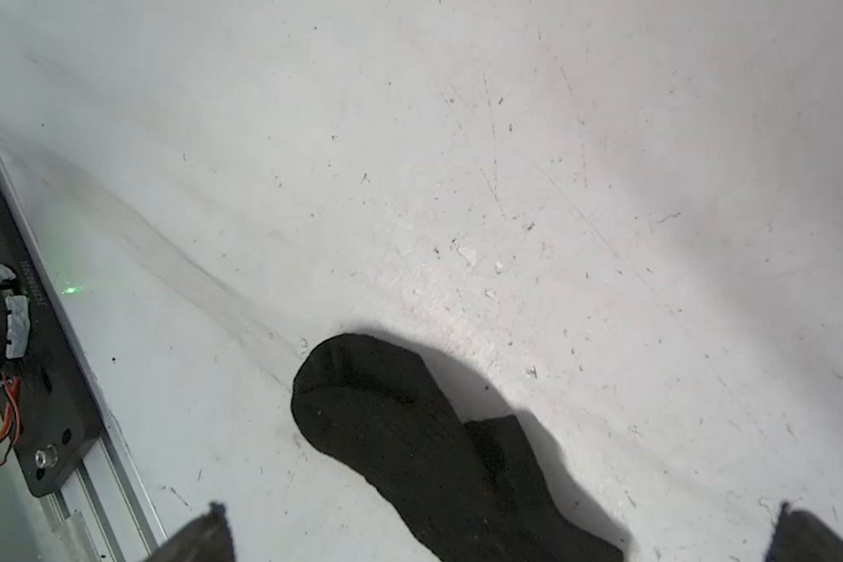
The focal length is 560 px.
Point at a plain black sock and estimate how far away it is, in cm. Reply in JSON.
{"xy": [460, 476], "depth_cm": 19.5}
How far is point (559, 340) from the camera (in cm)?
20.2
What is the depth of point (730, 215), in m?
0.18
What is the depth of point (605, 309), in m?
0.20
